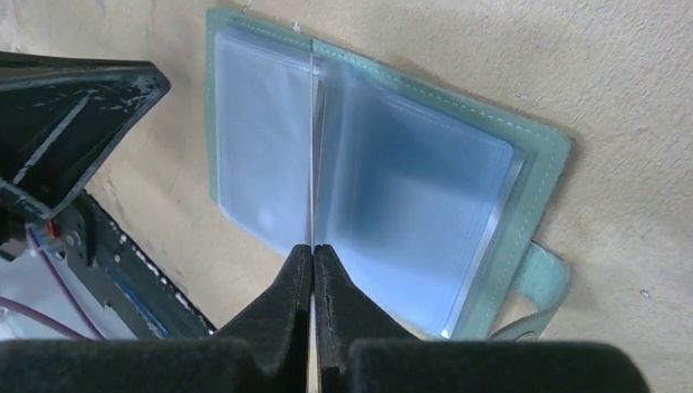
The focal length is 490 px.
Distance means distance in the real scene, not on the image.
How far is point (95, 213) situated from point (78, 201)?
0.023 meters

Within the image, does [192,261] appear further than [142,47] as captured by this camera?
Yes

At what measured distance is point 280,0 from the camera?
7.56 inches

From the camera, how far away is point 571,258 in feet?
0.530

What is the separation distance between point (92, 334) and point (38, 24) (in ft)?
1.065

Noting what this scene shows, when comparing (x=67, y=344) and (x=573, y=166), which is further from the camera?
(x=573, y=166)

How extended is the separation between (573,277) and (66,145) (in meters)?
0.208

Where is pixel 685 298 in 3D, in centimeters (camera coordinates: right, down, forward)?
(9.9, 3.0, 14.5)

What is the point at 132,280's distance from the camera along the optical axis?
397 millimetres

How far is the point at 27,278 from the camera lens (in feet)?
1.959

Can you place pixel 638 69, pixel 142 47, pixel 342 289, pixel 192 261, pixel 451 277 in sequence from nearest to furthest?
pixel 342 289
pixel 638 69
pixel 451 277
pixel 142 47
pixel 192 261

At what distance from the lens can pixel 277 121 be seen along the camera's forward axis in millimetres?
196

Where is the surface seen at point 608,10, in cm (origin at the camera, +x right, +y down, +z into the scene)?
(6.8, -4.8, 12.9)

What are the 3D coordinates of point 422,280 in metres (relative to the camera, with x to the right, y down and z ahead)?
(0.029, 0.032, 0.188)

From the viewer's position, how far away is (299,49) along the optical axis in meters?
0.191

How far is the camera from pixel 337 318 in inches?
3.43

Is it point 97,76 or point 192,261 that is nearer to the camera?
point 97,76

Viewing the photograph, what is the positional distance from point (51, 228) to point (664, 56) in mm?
478

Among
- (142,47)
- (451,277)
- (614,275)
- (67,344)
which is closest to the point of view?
(67,344)

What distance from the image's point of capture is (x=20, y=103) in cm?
18.6

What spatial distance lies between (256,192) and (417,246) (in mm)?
81

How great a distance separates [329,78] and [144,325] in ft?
1.048

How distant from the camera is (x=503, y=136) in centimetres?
15.5
